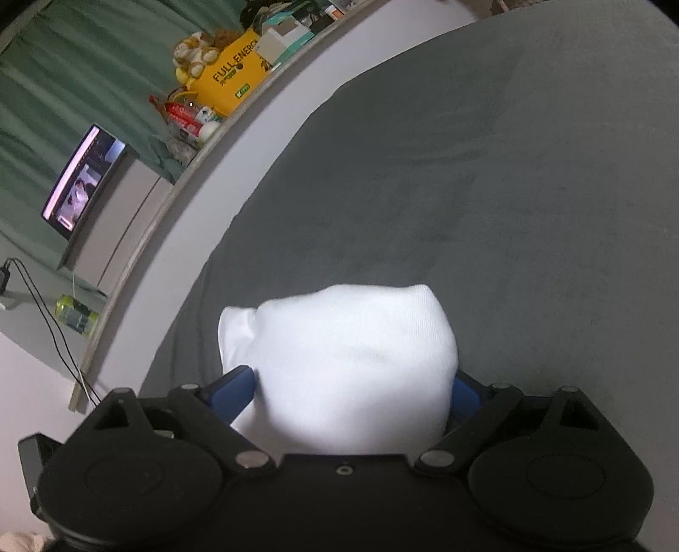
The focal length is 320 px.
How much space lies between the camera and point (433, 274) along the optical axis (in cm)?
18.9

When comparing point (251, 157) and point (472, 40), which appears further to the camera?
point (251, 157)

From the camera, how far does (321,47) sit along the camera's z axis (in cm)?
69.8

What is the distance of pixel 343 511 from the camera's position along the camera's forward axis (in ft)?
0.15

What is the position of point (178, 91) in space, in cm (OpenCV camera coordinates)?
(-66.6, -80.9, 92.9)

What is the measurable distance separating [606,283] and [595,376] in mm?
45

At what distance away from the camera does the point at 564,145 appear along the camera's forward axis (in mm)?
158

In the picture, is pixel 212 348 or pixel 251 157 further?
pixel 251 157

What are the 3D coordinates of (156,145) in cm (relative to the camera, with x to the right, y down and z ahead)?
(-77.1, -61.0, 101.1)

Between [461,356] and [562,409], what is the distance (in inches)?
3.09

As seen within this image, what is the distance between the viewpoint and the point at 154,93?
0.95m

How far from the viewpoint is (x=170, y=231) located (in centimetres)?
60.3

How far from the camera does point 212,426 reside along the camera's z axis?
0.228 feet

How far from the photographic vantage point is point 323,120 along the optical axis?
2.021 feet

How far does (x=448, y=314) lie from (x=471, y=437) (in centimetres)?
10.7

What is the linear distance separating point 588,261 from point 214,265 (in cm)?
60.3

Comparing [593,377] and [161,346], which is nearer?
[593,377]

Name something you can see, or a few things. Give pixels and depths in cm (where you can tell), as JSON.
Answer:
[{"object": "can", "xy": [77, 316], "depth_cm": 52.1}, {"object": "lit screen", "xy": [83, 178]}, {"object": "yellow box", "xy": [234, 81], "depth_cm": 91.1}, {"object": "sheet", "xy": [509, 191], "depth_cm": 17.7}, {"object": "garment", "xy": [357, 361]}]
